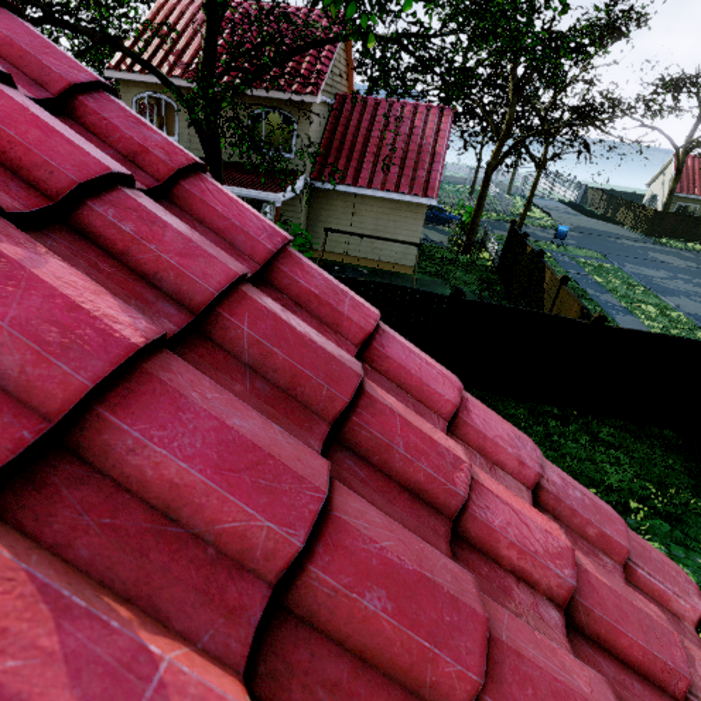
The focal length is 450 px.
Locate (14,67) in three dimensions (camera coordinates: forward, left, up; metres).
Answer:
(1.58, 1.24, 1.04)

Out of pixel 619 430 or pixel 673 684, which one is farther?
pixel 619 430

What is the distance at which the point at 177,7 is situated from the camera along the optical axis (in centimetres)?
1892

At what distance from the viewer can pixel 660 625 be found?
1703 mm

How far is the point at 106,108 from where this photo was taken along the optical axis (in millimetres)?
1705

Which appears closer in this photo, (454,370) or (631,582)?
(631,582)

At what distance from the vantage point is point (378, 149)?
1929cm

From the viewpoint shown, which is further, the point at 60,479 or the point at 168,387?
the point at 168,387

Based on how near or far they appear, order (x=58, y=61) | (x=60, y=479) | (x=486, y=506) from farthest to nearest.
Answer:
1. (x=58, y=61)
2. (x=486, y=506)
3. (x=60, y=479)

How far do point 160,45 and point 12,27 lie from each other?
20.6 metres

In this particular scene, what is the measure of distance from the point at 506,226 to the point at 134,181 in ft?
127

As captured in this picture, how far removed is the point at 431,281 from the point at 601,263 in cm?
1502

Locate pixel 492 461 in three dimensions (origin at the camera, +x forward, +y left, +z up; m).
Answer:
(1.97, -0.59, -0.47)

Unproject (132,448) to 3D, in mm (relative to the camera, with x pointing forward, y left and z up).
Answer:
(829, 418, -187)

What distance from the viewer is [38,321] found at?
2.69ft

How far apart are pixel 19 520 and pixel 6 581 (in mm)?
147

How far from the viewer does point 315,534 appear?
0.95 meters

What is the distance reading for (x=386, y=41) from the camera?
431 inches

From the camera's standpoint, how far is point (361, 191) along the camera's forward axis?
18.6 metres

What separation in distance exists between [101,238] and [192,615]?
39.9 inches

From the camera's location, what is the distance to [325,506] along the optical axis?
1.01m

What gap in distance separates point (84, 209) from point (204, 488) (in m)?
0.90

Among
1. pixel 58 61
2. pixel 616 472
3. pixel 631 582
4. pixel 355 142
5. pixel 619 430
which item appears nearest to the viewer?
pixel 58 61
